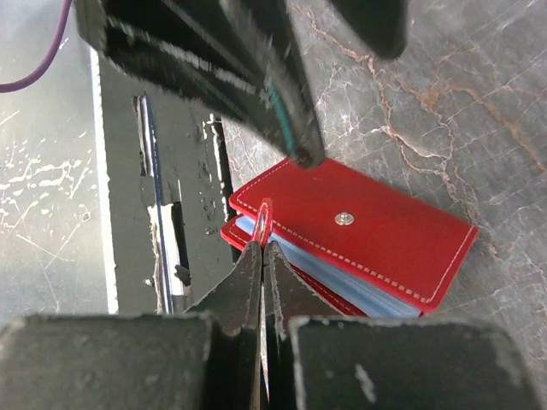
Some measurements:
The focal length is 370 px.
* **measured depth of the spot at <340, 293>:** 0.155 m
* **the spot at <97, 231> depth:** 0.314 m
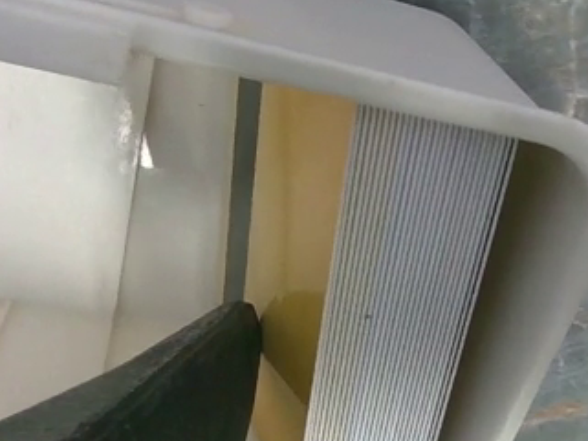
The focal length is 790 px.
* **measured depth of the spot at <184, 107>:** 0.161 m
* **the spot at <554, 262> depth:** 0.112 m
